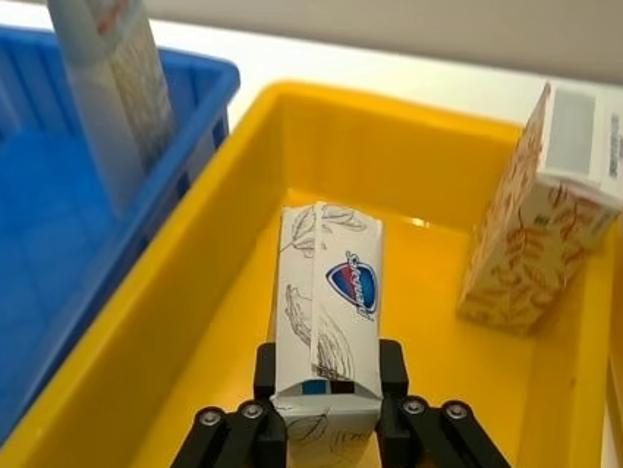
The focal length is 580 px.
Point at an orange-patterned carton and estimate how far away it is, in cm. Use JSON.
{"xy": [541, 219], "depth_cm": 21.7}
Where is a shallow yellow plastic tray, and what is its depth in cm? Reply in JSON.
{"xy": [112, 414], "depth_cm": 21.3}
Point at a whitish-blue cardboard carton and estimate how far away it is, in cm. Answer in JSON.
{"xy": [330, 323], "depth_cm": 15.1}
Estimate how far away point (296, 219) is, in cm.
16.5
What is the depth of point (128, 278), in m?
0.214
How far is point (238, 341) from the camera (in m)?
0.276
